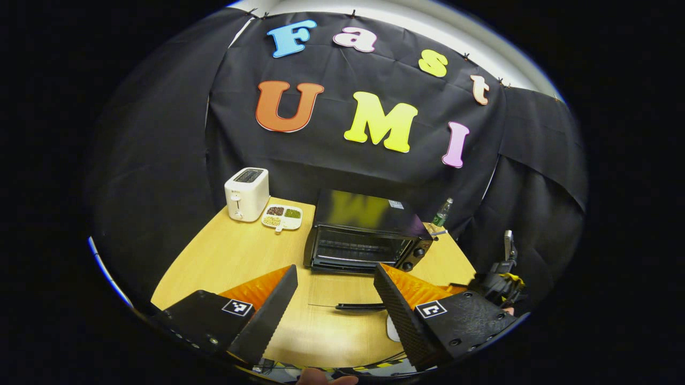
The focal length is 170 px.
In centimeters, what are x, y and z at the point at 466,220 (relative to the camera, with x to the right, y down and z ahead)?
(86.7, 17.9, 93.2)

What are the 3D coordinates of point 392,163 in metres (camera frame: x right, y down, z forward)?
(0.248, -0.184, 0.779)

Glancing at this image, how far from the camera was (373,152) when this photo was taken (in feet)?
2.461

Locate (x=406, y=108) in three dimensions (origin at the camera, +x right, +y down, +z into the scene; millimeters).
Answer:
(309, -479, 660)

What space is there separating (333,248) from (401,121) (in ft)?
2.234

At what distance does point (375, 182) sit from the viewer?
0.812 meters

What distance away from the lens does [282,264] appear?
425 millimetres

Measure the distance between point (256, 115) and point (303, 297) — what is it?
2.609 feet

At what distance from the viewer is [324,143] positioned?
0.714 meters

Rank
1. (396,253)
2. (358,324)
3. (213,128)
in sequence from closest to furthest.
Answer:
(358,324) → (396,253) → (213,128)

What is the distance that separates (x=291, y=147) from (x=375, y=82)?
1.710 feet

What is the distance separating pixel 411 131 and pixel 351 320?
86.1cm

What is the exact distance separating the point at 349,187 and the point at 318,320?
648 mm

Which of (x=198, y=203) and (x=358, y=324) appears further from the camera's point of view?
(x=198, y=203)

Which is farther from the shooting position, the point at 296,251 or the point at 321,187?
the point at 321,187

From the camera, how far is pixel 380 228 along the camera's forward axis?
383 millimetres

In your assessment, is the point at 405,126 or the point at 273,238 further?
the point at 405,126

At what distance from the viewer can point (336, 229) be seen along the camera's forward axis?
1.182 feet

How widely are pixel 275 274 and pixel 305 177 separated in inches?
26.97

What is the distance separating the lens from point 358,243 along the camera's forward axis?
1.642ft

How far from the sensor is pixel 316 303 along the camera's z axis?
0.337m

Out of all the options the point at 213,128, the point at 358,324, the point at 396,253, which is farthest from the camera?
the point at 213,128

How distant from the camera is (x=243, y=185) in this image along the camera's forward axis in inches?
19.07
